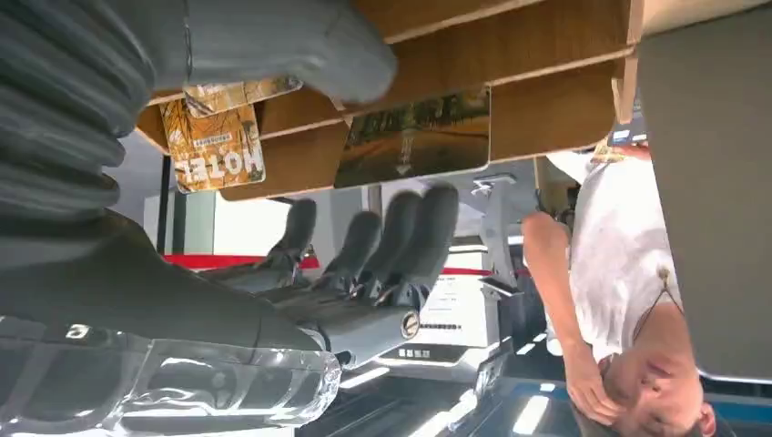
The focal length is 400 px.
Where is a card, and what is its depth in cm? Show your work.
Pixel: (424, 138)
Edge pixels: (344, 147), (489, 127)
Span in pixels = √((489 - 344)² + (147 - 127)²) = 146 px
Physical span ≈ 5.5 cm
Depth = focal length · physical span / span in pixels = 400 · 5.5 / 146 = 15.1 cm
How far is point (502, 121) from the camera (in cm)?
16.7
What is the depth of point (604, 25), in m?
0.126
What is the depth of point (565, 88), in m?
0.160
